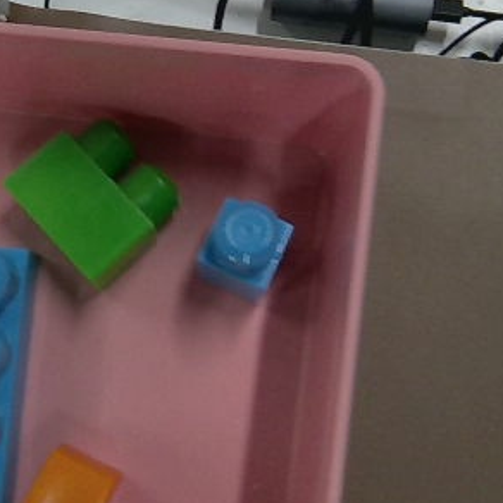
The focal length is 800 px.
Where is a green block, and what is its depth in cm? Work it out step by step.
Location: (100, 214)
Edge pixels: (45, 145), (143, 244)
Size in pixels = sqrt((143 - 45)^2 + (244 - 145)^2) = 139 px
Physical size: about 6.4 cm
Depth = focal length * physical size / size in pixels = 800 * 6.4 / 139 = 36.8 cm
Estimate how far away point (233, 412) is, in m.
0.358
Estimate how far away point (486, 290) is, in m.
0.359
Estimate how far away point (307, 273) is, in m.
0.368
